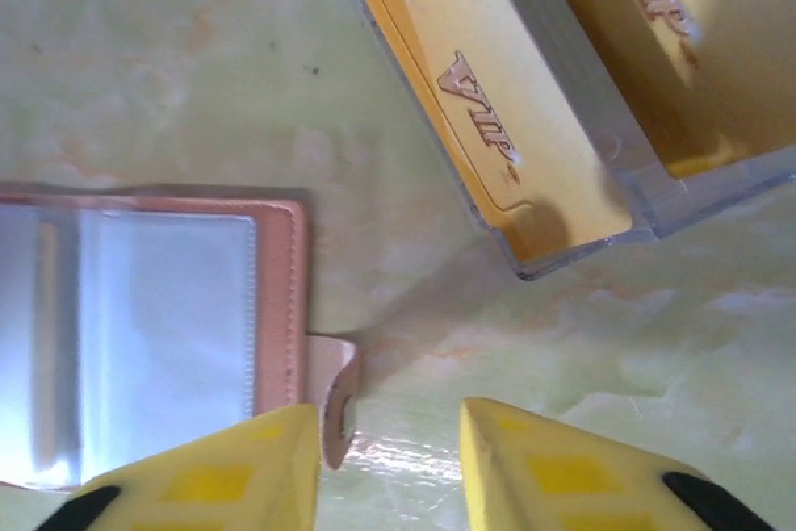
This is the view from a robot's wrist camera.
the card holder located at column 132, row 322 lateral offset from jaws: left: 84 mm
the card holder located at column 132, row 322 along-axis distance ahead of gripper: 71 mm
